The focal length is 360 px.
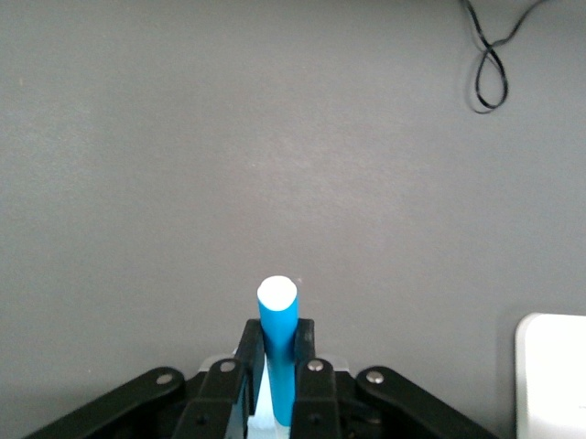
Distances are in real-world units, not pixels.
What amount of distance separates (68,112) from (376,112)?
0.966 feet

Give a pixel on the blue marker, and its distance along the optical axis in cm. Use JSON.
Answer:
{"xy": [276, 315], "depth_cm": 13.7}

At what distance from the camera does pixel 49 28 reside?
325 millimetres

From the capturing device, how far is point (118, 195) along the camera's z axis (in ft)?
1.039

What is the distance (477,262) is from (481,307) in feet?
0.149

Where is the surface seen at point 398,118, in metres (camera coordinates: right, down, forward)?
(0.108, -0.107, 0.369)

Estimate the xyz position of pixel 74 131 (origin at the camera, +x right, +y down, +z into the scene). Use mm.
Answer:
(-200, -81, 317)

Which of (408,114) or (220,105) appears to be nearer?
(220,105)

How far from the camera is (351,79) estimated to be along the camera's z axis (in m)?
0.366

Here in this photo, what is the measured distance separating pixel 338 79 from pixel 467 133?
0.496ft

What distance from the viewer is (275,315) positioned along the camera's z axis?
0.137 m

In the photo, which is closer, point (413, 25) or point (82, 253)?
point (82, 253)

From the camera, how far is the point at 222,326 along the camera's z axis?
1.040ft

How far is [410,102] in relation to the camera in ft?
1.225

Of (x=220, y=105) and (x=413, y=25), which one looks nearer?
(x=220, y=105)

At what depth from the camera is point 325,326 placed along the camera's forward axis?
33.1cm

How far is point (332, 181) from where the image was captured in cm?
34.9

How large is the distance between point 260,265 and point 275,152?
11.0 cm
